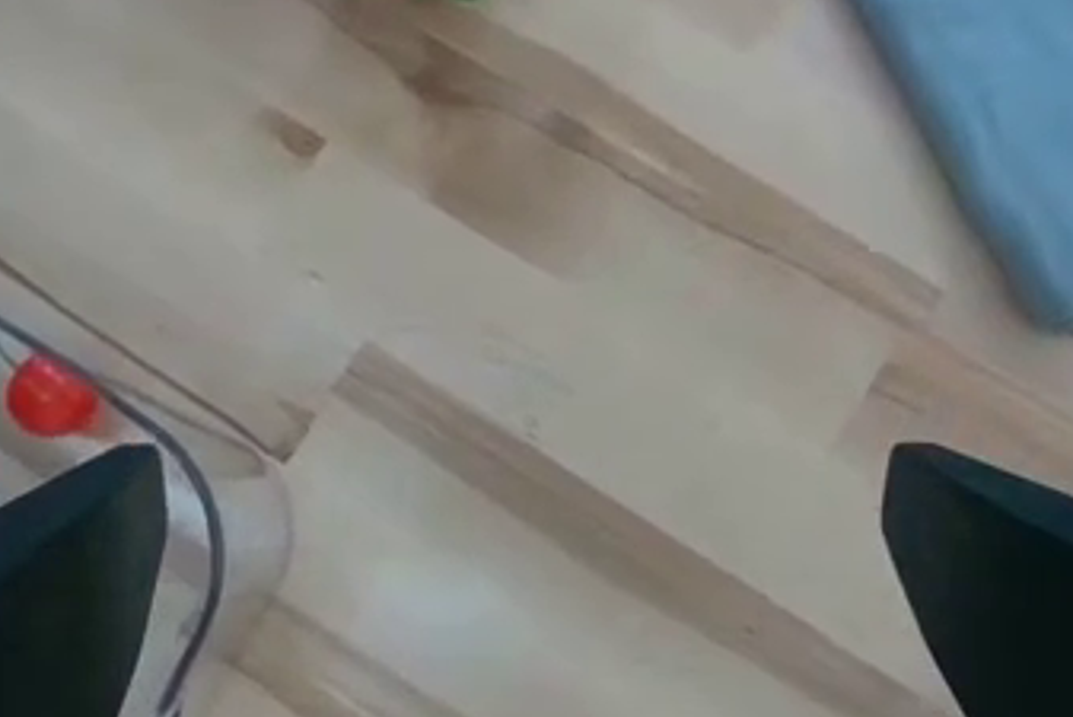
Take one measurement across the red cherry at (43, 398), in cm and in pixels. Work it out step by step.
Actual size ≈ 2.4 cm
Edges: (14, 379), (86, 425)
Apparent size = sqrt((86 - 14)^2 + (425 - 379)^2) = 85 px
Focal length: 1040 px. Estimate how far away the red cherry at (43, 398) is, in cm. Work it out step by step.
Distance = focal length * actual size / apparent size = 1040 * 2.4 / 85 = 29.4 cm
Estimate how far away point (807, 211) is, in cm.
30.1
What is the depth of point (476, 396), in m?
0.302
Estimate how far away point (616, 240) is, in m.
0.305
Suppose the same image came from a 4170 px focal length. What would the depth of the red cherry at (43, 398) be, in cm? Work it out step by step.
Distance = focal length * actual size / apparent size = 4170 * 2.4 / 85 = 117.7 cm
